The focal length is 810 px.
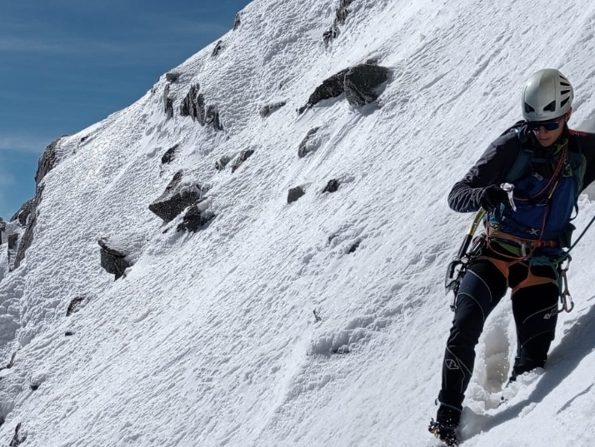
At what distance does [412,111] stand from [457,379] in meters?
11.2

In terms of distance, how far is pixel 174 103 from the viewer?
109 ft

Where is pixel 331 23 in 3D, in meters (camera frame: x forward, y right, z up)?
(29.51, 1.13, 7.13)

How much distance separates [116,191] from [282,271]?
58.5ft

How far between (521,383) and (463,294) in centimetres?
86

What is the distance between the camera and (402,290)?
10.5m

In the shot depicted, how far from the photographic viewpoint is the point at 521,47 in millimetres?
15043

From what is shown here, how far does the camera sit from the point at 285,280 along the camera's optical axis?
14.2 metres

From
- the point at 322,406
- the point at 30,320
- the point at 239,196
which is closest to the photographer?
the point at 322,406

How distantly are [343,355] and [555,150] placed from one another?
4501mm

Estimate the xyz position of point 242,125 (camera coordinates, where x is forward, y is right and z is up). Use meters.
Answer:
(27.92, -1.96, 3.37)

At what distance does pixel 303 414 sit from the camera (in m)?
9.79

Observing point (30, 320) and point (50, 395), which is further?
point (30, 320)

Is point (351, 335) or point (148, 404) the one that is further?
point (148, 404)

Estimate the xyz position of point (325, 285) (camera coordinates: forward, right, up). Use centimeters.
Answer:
(1262, 41, -98)

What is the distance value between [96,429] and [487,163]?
1000 cm

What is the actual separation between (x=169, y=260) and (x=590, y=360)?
1646 centimetres

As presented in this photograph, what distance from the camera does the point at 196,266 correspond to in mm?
19802

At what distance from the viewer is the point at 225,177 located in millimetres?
24258

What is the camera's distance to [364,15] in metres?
26.9

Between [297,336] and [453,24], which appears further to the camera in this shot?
[453,24]

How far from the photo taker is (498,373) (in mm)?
7401

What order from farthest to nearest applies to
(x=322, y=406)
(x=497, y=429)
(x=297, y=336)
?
(x=297, y=336) > (x=322, y=406) > (x=497, y=429)
